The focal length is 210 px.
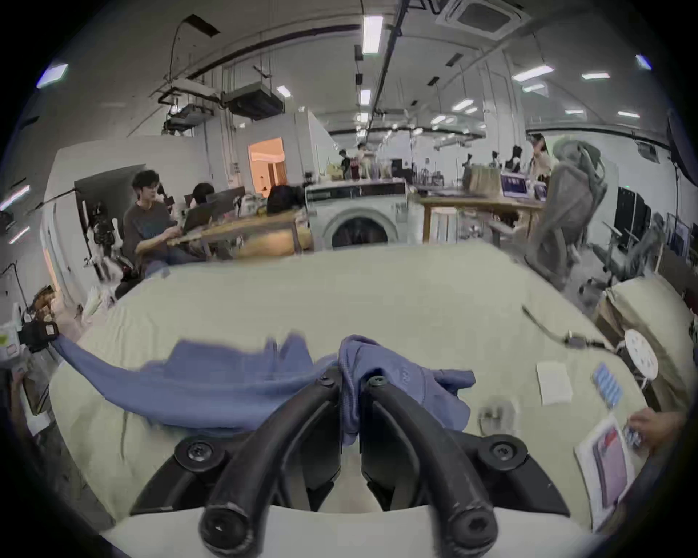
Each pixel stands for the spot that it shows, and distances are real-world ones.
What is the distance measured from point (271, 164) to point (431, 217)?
565.7 cm

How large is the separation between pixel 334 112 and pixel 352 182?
23.767 feet

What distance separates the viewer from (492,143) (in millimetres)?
4075

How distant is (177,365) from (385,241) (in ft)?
3.90

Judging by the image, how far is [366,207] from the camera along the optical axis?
44.47 inches

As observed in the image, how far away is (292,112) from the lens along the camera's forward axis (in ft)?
14.58

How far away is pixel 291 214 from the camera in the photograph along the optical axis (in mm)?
1024

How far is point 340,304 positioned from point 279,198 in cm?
84.3

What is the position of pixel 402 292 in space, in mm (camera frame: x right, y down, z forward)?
(150, 37, 560)

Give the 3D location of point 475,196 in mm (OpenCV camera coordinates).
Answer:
(797, -524, 1082)

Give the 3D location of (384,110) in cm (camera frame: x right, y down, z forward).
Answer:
(132.7, -625.2, 594.6)

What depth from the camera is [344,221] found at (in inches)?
46.81

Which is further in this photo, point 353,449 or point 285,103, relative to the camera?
point 285,103

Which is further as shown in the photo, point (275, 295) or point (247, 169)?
point (247, 169)

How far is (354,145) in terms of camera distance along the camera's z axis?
21.538 feet

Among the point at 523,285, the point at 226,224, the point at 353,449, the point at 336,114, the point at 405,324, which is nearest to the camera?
the point at 353,449

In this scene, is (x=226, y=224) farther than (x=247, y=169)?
No

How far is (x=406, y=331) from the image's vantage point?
42.2 centimetres

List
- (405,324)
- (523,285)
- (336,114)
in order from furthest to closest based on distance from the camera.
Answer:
(336,114), (523,285), (405,324)

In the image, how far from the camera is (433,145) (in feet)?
19.95

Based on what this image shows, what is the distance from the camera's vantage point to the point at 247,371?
0.31 metres

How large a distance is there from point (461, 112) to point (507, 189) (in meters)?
7.07

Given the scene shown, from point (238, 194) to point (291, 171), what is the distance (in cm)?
474.0
